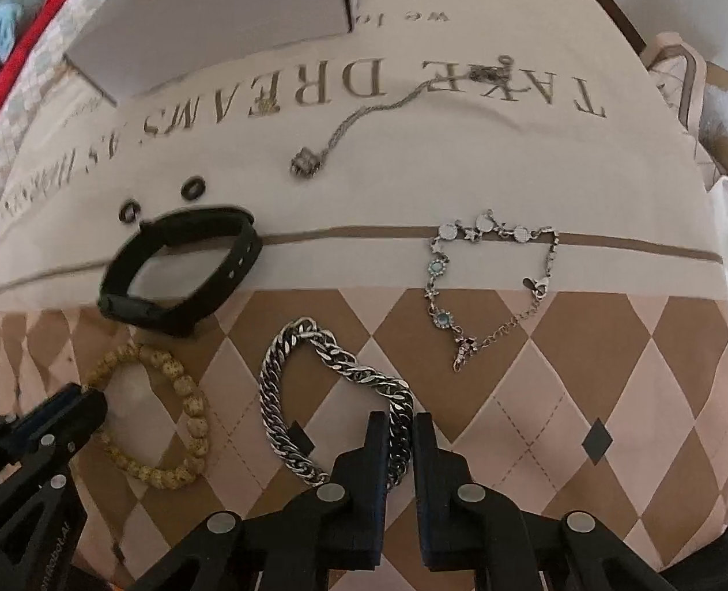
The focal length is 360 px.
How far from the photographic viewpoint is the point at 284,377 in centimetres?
13.4

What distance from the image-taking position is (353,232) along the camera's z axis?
0.463 ft

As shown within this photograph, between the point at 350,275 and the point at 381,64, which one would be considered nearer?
the point at 350,275

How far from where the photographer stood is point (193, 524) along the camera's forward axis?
0.419 feet

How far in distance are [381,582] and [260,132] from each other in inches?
8.38

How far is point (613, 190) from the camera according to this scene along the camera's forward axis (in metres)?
0.129

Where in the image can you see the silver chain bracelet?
(287, 367)

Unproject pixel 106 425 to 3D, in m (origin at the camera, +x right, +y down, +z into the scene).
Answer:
(-0.139, 0.063, 0.143)

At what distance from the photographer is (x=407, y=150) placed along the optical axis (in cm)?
14.5

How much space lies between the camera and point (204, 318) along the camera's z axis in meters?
0.144

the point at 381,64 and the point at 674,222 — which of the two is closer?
the point at 674,222

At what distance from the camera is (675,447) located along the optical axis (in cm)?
10.2

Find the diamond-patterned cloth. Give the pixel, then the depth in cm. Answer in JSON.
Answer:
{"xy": [576, 344], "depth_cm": 12.0}

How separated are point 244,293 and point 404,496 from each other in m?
0.103

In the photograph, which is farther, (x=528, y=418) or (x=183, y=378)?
(x=183, y=378)

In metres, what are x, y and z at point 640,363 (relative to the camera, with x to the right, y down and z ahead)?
(0.115, 0.026, 0.114)

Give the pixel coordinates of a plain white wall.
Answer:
[720,16]

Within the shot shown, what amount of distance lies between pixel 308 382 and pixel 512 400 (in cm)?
7.8

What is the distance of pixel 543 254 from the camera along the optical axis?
12.9 cm

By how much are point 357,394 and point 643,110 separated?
8.57 inches
